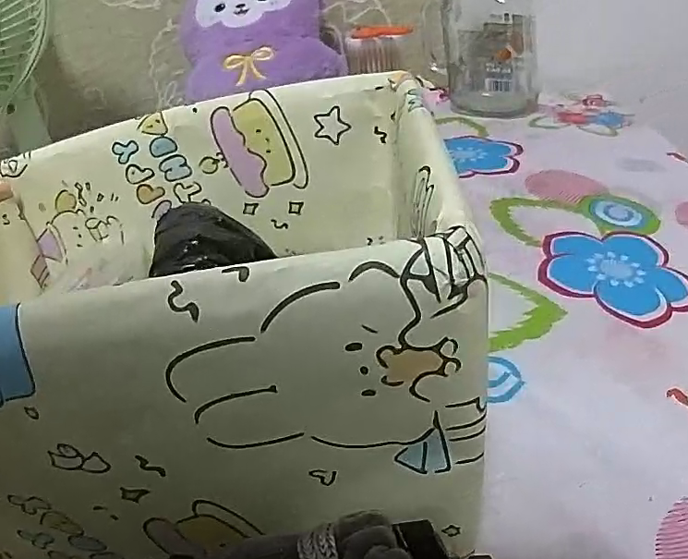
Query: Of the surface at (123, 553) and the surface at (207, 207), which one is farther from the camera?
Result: The surface at (207, 207)
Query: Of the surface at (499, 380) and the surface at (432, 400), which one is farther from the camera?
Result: The surface at (499, 380)
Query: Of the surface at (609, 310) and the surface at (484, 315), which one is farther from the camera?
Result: The surface at (609, 310)
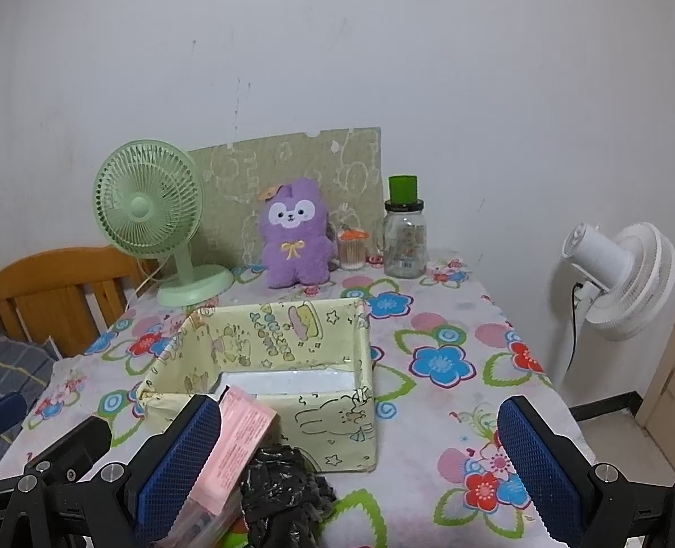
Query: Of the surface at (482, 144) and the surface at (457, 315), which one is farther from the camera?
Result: The surface at (482, 144)
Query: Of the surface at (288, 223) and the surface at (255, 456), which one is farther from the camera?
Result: The surface at (288, 223)
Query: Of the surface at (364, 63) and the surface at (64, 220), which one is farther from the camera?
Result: The surface at (64, 220)
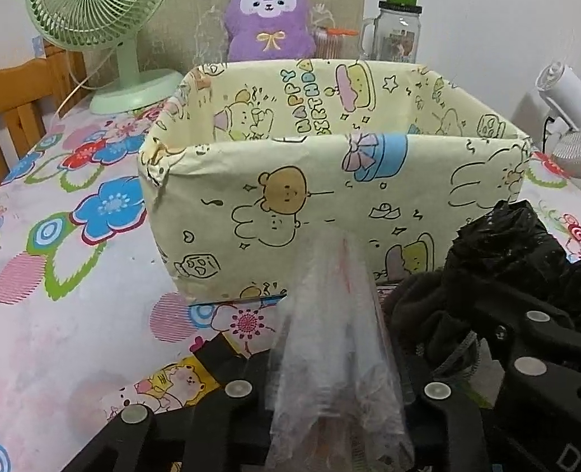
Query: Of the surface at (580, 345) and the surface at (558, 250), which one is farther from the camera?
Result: The surface at (558, 250)
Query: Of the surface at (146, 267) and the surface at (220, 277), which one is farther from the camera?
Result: The surface at (146, 267)
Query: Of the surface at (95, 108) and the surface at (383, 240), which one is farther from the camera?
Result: The surface at (95, 108)
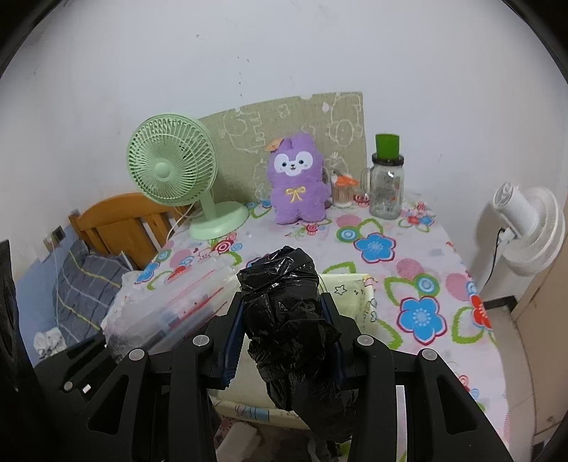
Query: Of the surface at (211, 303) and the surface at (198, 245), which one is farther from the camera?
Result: The surface at (198, 245)
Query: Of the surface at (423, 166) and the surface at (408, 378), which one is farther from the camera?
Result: The surface at (423, 166)
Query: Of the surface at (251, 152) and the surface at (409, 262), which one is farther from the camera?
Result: The surface at (251, 152)
